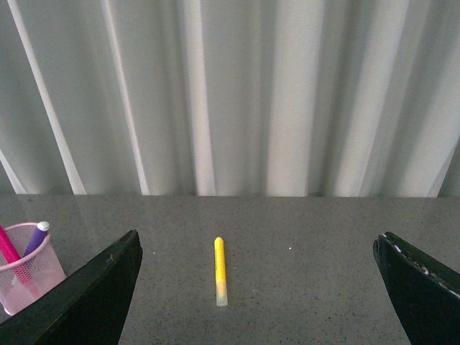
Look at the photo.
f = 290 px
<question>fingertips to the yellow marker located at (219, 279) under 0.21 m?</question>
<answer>No</answer>
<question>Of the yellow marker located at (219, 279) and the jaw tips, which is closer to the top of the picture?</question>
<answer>The jaw tips</answer>
